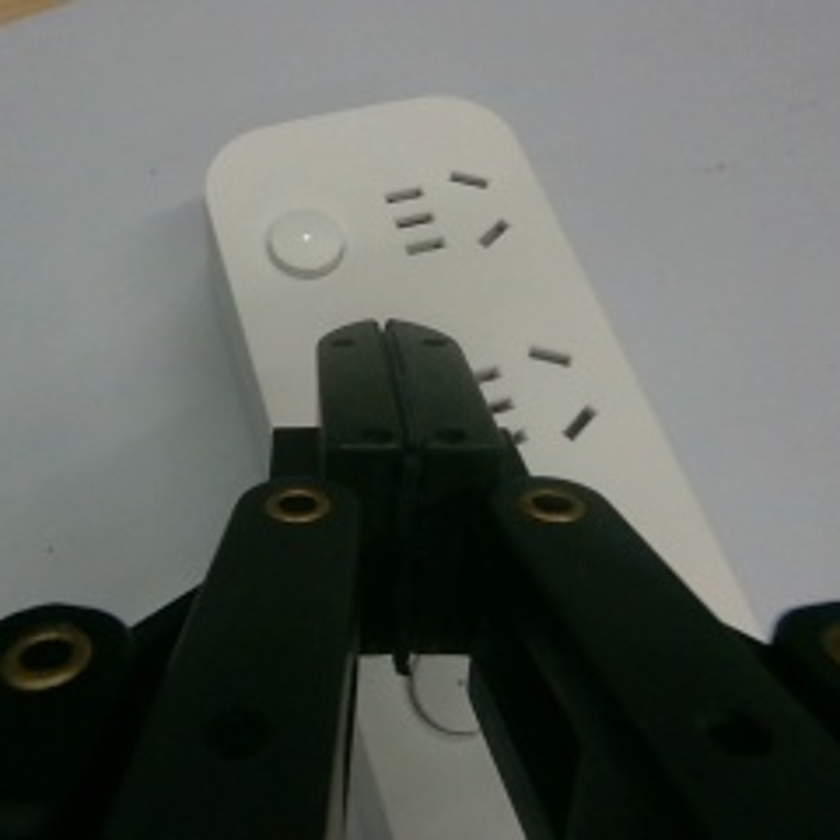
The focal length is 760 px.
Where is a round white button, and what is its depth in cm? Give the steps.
Position in the image: (306, 236)
Edges: (267, 245), (344, 245)
Span in the image = 344 − 267 = 77 px
Physical span ≈ 1.5 cm
Depth = focal length × physical span / span in the image = 760 × 1.5 / 77 = 14.8 cm
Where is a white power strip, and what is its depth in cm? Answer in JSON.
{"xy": [383, 218], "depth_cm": 15.4}
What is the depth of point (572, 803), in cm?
6.0
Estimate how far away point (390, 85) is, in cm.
21.1
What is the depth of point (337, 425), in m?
0.083
